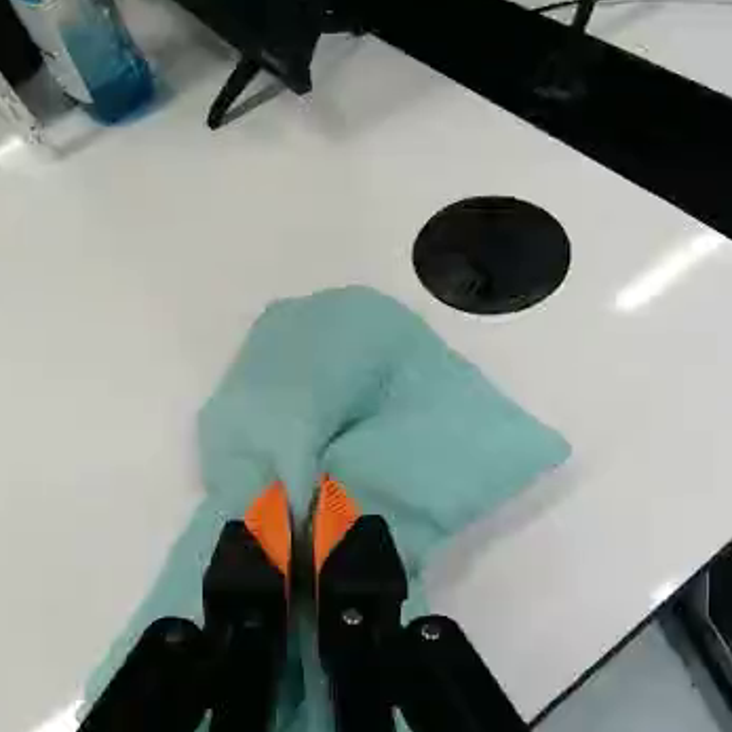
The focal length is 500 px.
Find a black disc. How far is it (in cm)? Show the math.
Pixel: (492, 254)
Opposite edges: (414, 255), (570, 255)
Size in pixels = 570 - 414 = 156 px
Real size: about 8.9 cm
Depth = focal length * real size / size in pixels = 500 * 8.9 / 156 = 28.5 cm
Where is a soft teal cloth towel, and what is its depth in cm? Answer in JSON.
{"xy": [342, 384], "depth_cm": 22.0}
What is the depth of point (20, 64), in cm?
47.6
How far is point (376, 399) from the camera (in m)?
0.221
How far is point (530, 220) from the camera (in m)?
0.307
